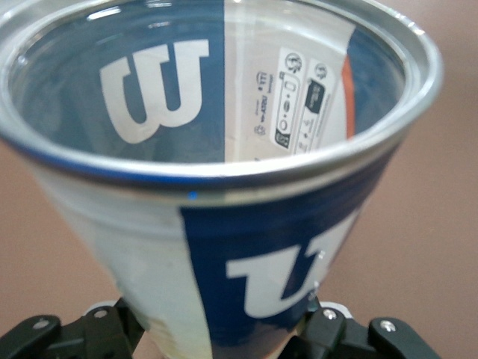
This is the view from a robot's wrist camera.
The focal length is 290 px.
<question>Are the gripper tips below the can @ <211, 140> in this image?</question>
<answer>Yes</answer>
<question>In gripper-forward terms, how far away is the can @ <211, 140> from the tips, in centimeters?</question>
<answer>1.6 cm</answer>
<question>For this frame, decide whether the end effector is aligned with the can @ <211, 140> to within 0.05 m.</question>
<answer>No</answer>
